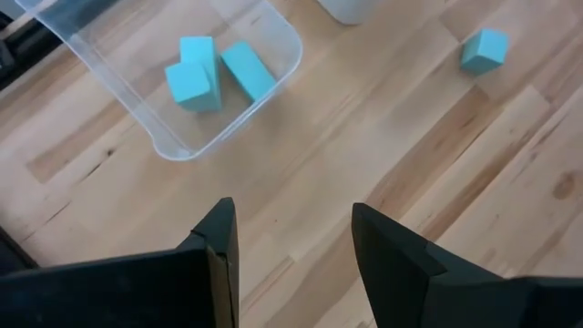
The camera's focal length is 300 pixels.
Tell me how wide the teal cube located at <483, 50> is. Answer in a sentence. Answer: For the teal cube located at <483, 50>, the width is 4 cm.
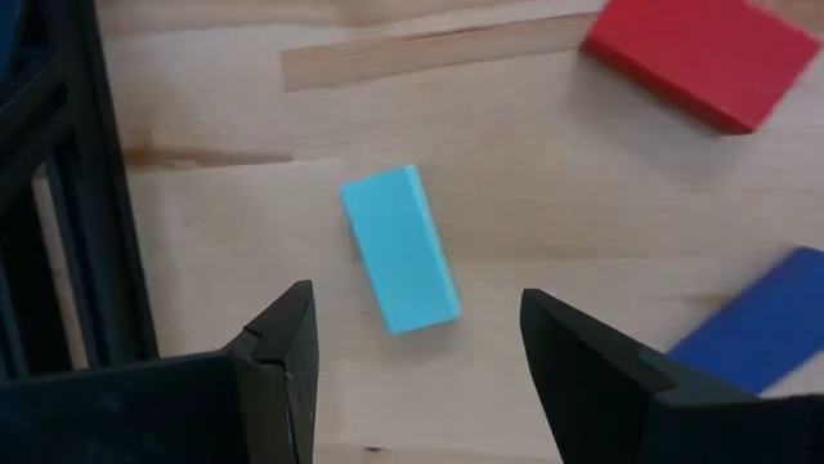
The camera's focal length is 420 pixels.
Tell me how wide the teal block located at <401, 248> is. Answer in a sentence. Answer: For the teal block located at <401, 248>, the width is 3 cm.
